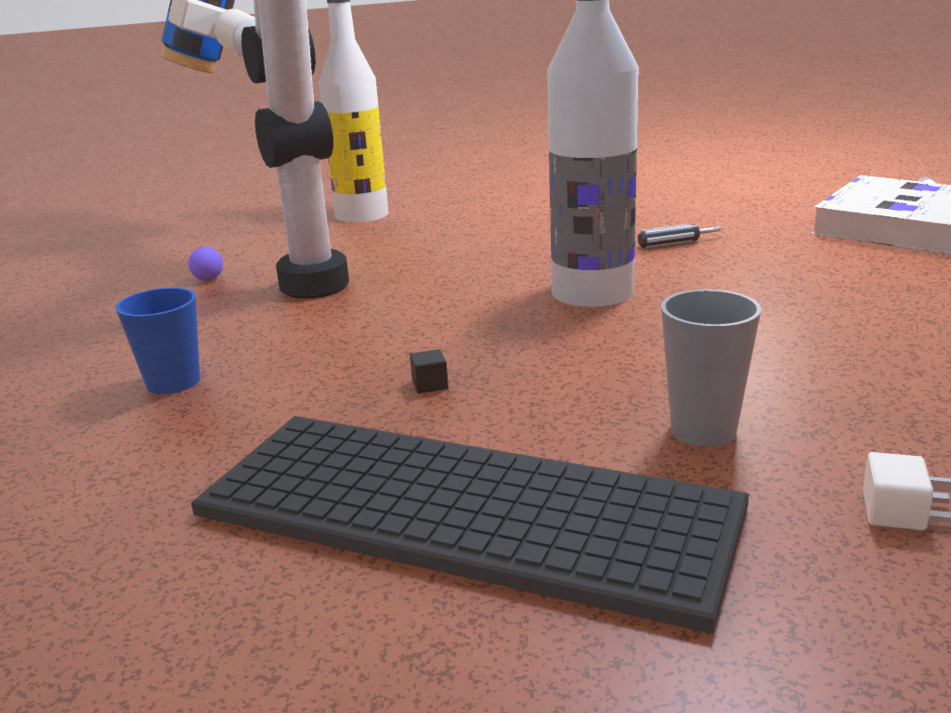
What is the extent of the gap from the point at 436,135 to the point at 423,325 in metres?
0.946

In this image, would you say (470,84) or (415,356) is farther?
(470,84)

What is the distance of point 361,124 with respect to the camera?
1.232m

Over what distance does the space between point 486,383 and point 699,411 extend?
20.3 cm

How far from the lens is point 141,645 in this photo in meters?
0.532

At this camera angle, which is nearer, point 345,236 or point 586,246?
point 586,246

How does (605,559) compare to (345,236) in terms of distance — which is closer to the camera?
(605,559)

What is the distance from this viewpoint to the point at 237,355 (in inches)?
35.29

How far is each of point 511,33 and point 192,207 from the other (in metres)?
2.251

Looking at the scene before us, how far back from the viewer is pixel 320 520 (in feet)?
2.006

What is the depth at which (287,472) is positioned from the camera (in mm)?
663

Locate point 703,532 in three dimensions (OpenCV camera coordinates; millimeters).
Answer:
(141, 109, 572)

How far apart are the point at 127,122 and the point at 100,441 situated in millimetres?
1570

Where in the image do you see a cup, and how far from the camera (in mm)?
[162,337], 798 mm

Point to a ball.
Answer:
(205, 263)

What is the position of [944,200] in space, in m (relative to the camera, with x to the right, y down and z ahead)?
(0.566, -0.189, 1.116)

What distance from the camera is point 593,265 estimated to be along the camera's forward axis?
94.0 cm

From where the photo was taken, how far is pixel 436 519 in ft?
1.969

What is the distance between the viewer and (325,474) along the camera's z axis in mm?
657
